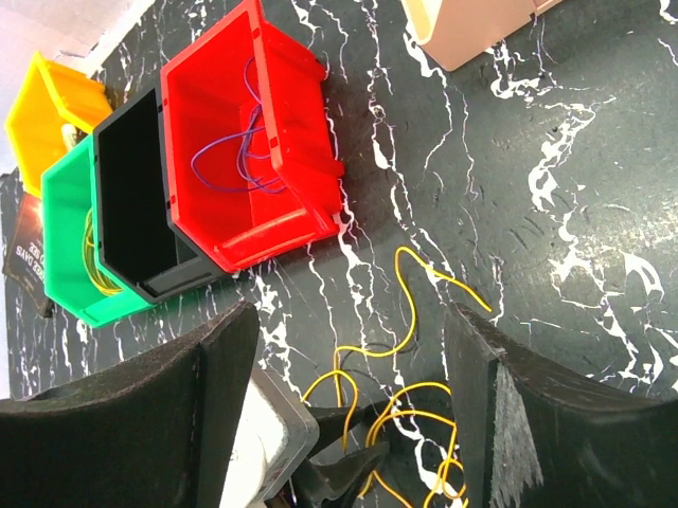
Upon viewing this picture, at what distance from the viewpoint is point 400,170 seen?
13.30 inches

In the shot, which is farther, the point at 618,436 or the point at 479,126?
the point at 479,126

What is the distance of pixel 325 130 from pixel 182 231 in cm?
14.0

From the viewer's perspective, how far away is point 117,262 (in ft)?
1.47

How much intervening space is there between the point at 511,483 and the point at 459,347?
0.151 ft

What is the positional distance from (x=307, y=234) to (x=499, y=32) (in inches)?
7.44

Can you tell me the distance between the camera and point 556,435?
59 mm

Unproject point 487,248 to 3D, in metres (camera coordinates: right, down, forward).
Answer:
(0.096, -0.004, 0.291)

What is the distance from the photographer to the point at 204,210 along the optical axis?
0.39m

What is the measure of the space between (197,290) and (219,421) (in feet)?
1.26

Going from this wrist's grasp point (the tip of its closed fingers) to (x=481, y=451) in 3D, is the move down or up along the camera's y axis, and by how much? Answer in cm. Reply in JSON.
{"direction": "down", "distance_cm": 2.5}

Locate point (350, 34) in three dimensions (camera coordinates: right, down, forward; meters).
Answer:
(0.010, -0.183, 0.382)

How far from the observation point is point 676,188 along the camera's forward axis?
229mm

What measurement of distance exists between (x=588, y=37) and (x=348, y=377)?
27.8cm

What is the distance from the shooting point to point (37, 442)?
0.05m

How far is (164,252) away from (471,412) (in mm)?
438

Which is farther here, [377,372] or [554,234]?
[377,372]

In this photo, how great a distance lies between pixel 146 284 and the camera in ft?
1.49

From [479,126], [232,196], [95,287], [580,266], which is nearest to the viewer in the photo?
[580,266]

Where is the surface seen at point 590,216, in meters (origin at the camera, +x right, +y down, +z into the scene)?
(0.145, -0.022, 0.254)

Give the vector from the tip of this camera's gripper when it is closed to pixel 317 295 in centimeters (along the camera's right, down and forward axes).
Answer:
(-2.0, 1.5, 22.9)

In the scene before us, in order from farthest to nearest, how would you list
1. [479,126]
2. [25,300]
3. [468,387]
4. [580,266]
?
1. [25,300]
2. [479,126]
3. [580,266]
4. [468,387]

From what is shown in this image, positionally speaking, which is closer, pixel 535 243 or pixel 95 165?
pixel 535 243

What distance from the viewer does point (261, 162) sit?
0.43 m

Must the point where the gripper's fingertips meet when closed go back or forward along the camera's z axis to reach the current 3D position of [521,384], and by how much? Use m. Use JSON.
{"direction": "back", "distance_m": 0.074}

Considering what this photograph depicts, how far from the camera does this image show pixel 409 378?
0.32 m

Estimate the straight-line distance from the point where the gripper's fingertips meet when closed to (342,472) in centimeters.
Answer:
15.8
